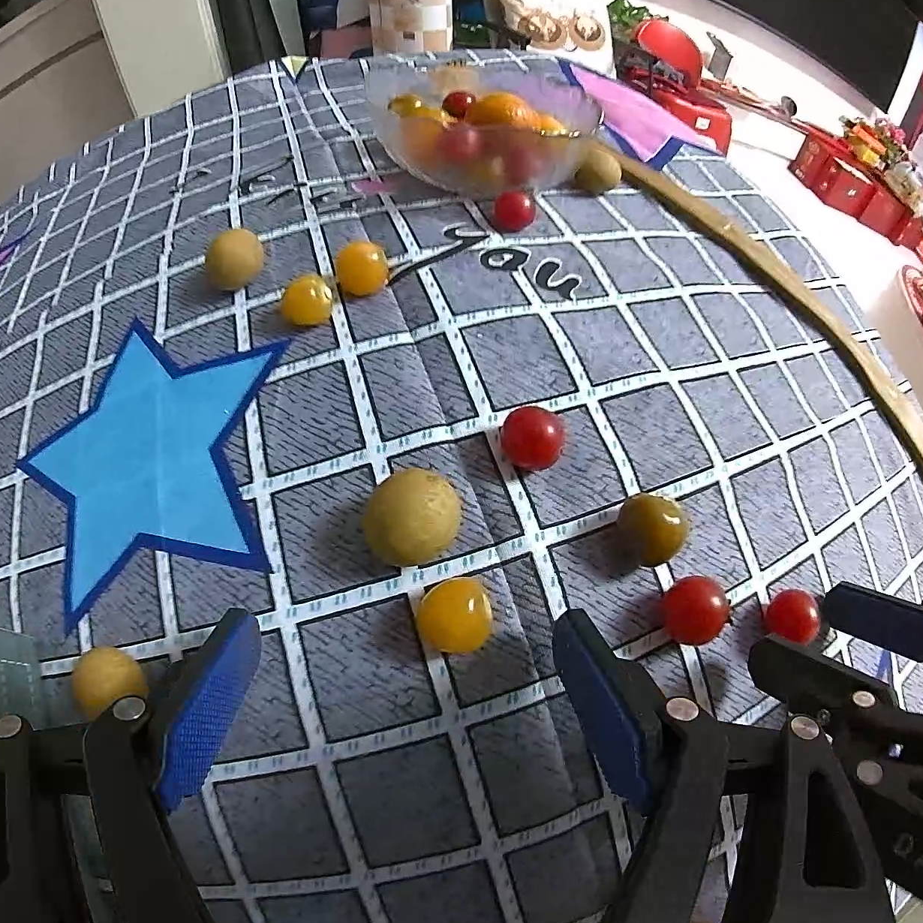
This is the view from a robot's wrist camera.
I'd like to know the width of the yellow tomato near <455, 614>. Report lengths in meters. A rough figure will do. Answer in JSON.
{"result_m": 0.02}
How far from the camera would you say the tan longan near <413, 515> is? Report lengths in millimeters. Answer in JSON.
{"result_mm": 118}
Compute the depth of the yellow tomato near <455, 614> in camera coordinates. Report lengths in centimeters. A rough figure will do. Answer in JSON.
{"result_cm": 11}
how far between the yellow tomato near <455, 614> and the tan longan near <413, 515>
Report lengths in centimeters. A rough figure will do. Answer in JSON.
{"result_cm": 3}
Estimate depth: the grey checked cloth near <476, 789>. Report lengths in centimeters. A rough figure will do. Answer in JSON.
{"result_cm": 11}
